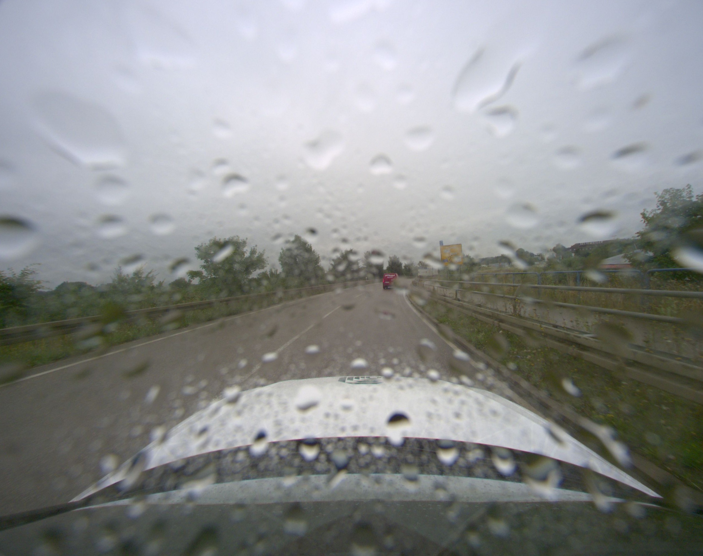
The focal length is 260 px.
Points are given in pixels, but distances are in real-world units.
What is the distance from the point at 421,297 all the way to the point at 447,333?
28.7 feet

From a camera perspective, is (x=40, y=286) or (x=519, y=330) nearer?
(x=519, y=330)

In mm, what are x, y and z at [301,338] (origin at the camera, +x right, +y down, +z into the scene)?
(-1390, 1548, 6606)

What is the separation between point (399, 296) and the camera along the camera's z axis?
20.6m

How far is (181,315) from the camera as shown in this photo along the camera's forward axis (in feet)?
30.7

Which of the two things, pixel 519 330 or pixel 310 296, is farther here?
pixel 310 296

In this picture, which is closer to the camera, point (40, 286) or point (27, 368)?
point (27, 368)

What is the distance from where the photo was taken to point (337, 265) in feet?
164

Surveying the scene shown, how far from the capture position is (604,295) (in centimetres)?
751

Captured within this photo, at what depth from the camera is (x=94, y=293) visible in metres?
9.60

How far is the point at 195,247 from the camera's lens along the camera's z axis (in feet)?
59.9

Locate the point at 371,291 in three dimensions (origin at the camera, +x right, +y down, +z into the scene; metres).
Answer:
(1.55, 1.52, 27.41)

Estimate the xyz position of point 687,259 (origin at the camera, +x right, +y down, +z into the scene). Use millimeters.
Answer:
(13874, -694, 11036)

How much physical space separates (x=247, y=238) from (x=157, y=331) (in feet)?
42.5

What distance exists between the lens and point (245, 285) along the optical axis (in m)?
19.0

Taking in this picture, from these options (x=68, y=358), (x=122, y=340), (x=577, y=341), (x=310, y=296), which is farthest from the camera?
(x=310, y=296)

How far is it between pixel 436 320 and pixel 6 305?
13826mm

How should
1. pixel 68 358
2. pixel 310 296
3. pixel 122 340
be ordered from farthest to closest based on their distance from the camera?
pixel 310 296 > pixel 122 340 > pixel 68 358

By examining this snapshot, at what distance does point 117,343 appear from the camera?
6409 millimetres

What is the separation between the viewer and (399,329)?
294 inches

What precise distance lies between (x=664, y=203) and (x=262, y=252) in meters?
22.3

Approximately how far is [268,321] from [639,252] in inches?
652

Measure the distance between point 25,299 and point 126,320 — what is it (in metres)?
5.22
